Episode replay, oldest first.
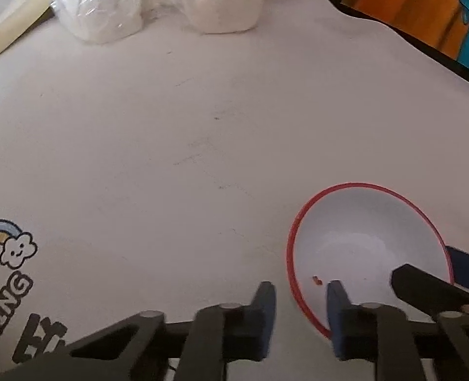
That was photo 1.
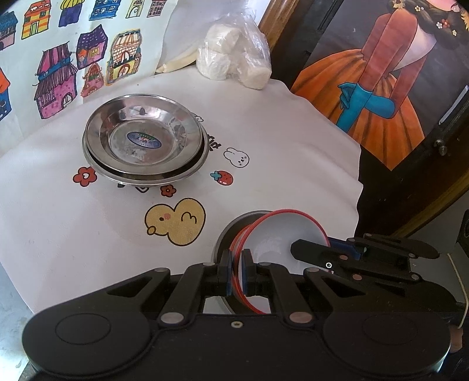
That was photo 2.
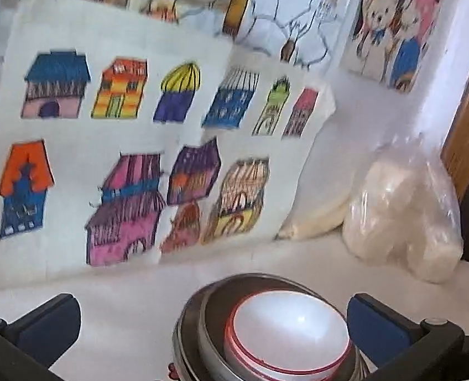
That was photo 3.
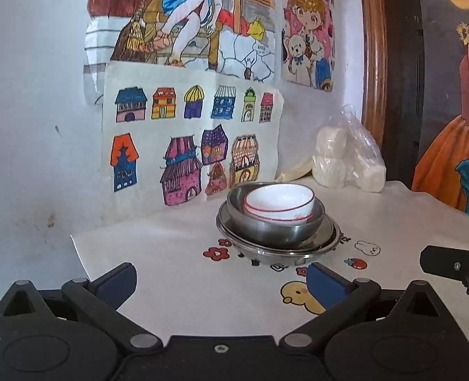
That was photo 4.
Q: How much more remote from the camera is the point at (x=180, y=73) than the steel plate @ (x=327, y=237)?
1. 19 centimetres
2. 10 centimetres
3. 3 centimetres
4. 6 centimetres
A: 4. 6 centimetres
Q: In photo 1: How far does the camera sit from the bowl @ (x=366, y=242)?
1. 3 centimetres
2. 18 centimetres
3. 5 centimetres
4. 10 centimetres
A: 2. 18 centimetres
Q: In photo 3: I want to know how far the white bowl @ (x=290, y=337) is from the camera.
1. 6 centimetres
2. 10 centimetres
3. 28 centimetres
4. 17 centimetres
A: 3. 28 centimetres
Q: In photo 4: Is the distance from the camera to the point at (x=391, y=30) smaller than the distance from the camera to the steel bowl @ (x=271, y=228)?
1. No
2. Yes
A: 1. No
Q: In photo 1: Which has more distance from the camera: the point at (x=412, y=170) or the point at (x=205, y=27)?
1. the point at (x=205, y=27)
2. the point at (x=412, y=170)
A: 1. the point at (x=205, y=27)
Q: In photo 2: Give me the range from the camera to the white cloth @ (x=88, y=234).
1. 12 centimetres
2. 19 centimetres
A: 2. 19 centimetres
